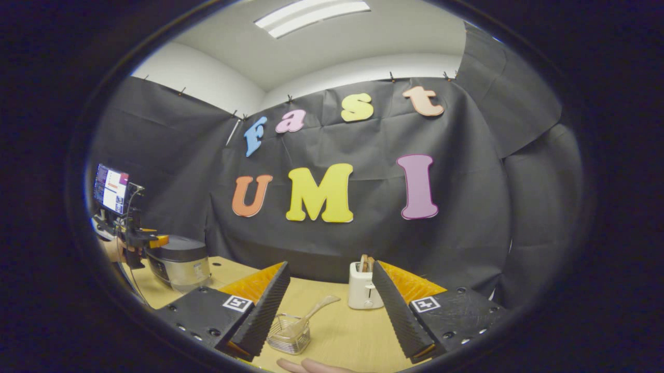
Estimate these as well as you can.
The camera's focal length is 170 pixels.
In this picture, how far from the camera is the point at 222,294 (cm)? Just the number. 6.9
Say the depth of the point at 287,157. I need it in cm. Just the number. 96.2
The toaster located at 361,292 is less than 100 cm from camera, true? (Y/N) Y
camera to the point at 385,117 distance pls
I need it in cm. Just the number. 75.0
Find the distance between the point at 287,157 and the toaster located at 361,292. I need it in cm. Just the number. 87.5
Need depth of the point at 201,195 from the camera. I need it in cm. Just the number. 111.0
